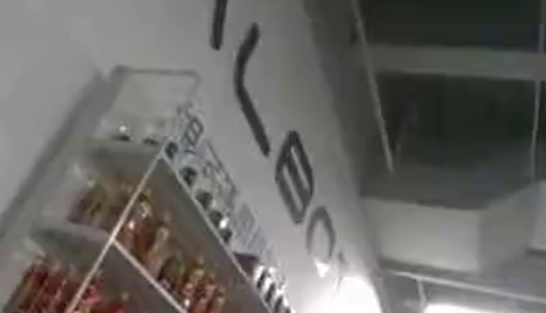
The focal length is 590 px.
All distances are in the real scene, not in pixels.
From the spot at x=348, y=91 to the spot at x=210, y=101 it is 1.87 m.
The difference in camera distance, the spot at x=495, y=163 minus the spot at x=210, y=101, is 2.10 m.
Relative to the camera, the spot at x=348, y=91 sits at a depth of 4.39 m.
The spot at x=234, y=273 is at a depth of 2.49 m.
